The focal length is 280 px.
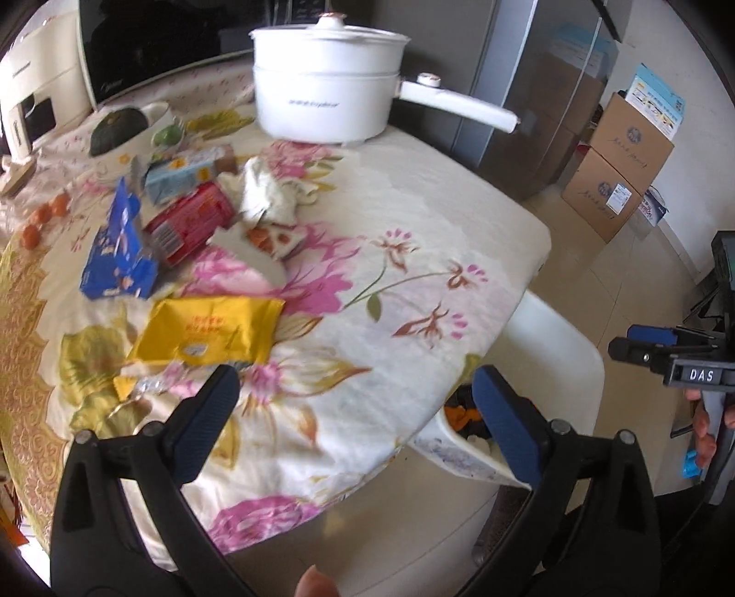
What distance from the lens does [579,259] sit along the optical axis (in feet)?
2.540

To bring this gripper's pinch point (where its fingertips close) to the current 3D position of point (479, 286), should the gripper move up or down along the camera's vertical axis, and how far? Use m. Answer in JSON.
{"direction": "up", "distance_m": 0.037}

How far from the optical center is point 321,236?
27.2cm

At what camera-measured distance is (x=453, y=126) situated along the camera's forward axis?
0.475m

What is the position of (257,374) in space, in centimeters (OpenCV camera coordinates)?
(-7.2, 6.3, 19.4)

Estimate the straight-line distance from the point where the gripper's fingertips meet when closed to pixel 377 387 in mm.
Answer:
75

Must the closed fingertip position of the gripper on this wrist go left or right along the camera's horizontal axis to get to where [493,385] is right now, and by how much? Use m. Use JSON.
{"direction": "right", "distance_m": 0.050}

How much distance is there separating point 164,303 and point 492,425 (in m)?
0.248

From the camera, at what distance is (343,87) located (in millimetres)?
290

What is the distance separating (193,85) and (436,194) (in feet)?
1.562

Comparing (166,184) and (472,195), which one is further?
(472,195)

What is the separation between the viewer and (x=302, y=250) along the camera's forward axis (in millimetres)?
259

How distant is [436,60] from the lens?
405mm

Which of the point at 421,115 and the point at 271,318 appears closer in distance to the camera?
the point at 271,318

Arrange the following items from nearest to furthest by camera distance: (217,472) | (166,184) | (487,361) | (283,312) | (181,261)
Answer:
1. (217,472)
2. (283,312)
3. (181,261)
4. (166,184)
5. (487,361)

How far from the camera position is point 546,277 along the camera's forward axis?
696 mm

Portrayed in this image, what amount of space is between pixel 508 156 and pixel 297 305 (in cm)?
57.5

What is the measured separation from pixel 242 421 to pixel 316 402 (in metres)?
0.056

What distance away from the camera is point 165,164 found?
0.265m

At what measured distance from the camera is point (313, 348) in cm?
20.7

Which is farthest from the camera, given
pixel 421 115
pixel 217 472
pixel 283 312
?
pixel 421 115

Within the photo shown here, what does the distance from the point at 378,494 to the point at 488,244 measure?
16.94 inches

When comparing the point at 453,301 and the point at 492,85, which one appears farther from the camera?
the point at 492,85

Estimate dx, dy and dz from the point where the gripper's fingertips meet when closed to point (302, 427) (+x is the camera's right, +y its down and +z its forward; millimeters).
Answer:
(-36, 60, 45)

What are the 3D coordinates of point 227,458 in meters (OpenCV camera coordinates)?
(-0.089, 0.118, 0.157)

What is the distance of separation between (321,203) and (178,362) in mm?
217

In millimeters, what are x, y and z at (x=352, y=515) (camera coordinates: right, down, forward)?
(-5, 383, 366)
